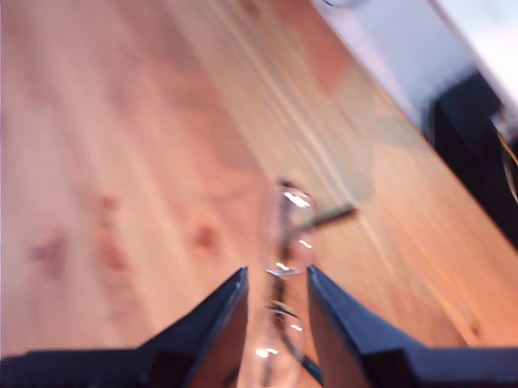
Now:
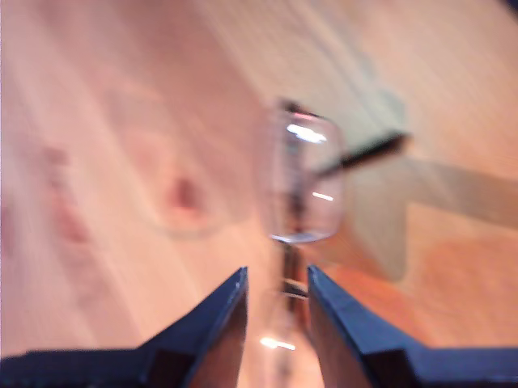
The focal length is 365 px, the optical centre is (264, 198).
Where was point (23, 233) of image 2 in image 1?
[72, 260]
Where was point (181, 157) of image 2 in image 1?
[207, 210]
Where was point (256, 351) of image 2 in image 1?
[250, 358]
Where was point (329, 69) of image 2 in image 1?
[312, 162]
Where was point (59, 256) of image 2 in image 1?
[100, 280]
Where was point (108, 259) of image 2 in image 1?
[142, 284]
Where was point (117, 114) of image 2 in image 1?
[162, 176]
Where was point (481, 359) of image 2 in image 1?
on the gripper
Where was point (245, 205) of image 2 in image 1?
[250, 248]
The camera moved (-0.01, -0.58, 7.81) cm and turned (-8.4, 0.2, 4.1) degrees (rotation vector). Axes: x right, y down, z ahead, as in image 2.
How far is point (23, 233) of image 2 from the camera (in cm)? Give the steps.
Same point in image 1: (72, 260)
Lens distortion: small
With the camera's turn undone = (72, 260) rotated by (8.4, -0.2, -4.1) degrees = (77, 219)
Parallax in x = 77 - 23 = 54 px
Pixels from centre = 77 - 264 = -187 px
Depth = (focal length * move right - pixels from centre * move ahead) / parallax = (365 * (-0.01) - (-187) * 7.81) / 54 = (-3.65 - (-1460.47)) / 54 = 1456.82 / 54 = 27.0 cm
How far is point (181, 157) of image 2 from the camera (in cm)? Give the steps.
Same point in image 1: (207, 210)
Lens distortion: small
With the camera's turn undone = (207, 210) rotated by (8.4, -0.2, -4.1) degrees = (204, 160)
Parallax in x = 204 - 181 = 23 px
Pixels from centre = 204 - 264 = -60 px
Depth = (focal length * move right - pixels from centre * move ahead) / parallax = (365 * (-0.01) - (-60) * 7.81) / 23 = (-3.65 - (-468.6)) / 23 = 464.95 / 23 = 20.2 cm
